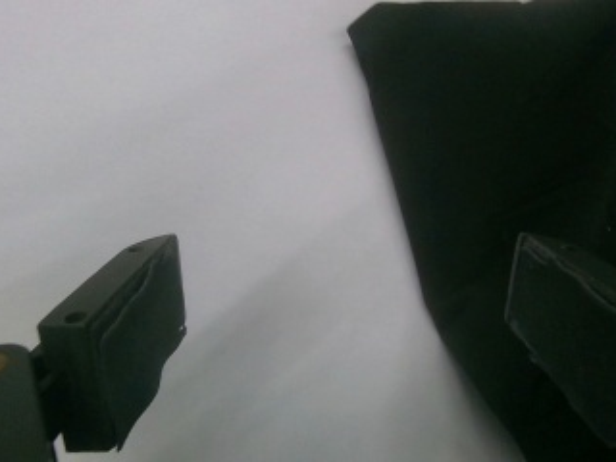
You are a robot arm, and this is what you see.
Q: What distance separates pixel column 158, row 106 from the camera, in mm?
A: 174 mm
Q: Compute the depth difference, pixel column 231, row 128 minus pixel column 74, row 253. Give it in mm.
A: 34 mm
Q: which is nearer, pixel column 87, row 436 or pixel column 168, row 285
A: pixel column 87, row 436
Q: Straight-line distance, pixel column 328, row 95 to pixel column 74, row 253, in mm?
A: 124 mm
